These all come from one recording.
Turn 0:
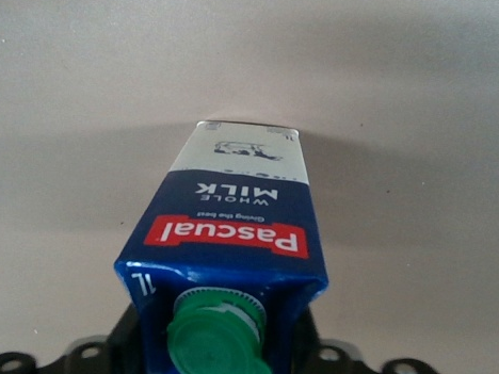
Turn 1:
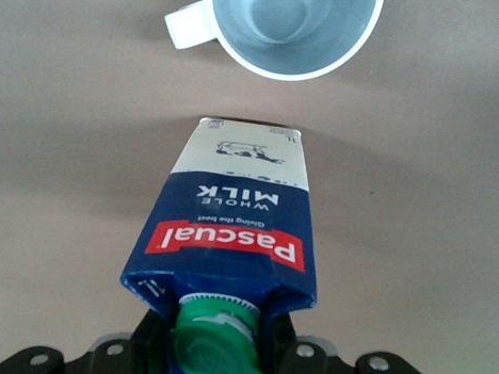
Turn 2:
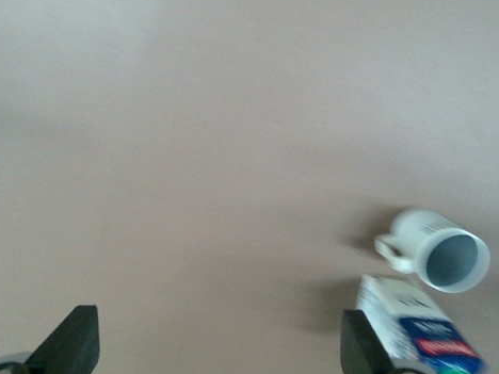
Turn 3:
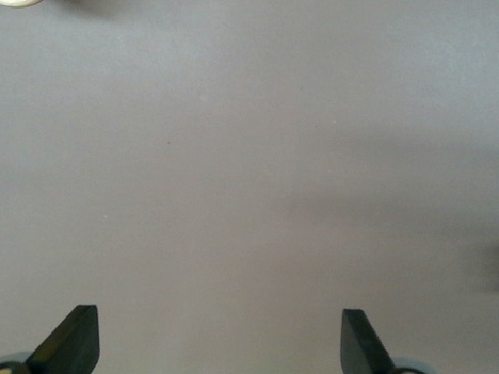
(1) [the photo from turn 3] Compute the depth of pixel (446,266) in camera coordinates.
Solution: 0.640 m
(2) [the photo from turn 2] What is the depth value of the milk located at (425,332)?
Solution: 0.492 m
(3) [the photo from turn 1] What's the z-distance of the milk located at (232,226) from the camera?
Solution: 0.157 m
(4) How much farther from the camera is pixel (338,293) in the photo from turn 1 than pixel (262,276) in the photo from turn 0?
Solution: 0.259 m
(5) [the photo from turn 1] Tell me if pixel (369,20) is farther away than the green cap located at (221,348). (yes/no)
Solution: Yes
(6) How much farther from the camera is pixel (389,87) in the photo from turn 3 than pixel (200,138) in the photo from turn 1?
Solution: 0.333 m
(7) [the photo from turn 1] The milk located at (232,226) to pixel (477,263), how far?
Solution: 0.304 m
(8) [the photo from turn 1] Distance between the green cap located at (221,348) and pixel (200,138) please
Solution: 0.143 m
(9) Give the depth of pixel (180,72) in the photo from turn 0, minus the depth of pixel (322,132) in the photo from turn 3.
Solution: -0.305 m
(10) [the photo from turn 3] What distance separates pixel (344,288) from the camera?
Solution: 0.654 m
